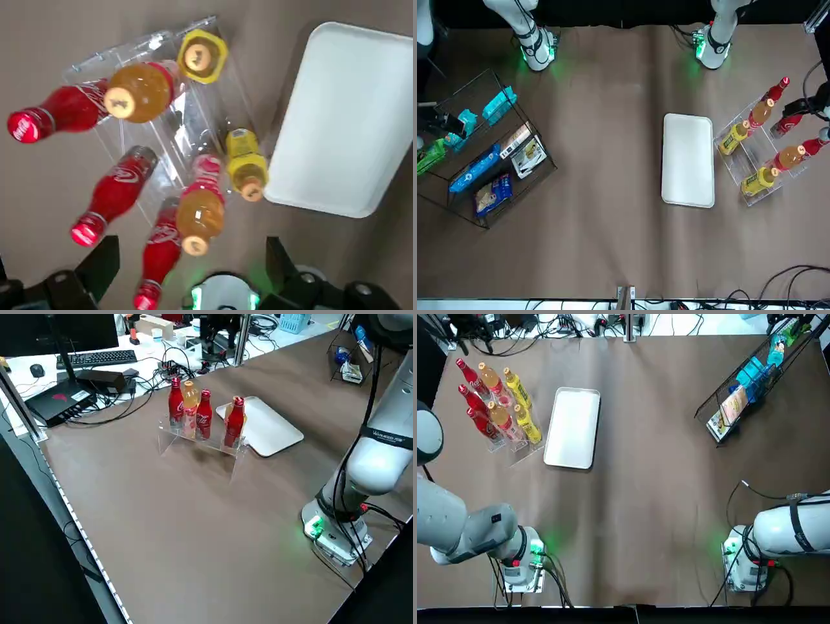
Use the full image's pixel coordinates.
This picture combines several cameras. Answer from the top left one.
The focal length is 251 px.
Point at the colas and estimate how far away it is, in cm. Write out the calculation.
Pixel: (109, 197)
Opposite edges: (98, 182), (128, 209)
Apparent span = sqrt((128 - 98)**2 + (209 - 182)**2) = 40 px
Actual span ~ 4.8 cm
Depth = focal length * actual span / apparent span = 251 * 4.8 / 40 = 30.1 cm
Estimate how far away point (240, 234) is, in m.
0.638
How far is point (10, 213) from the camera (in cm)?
66.4
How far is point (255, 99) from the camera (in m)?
0.508
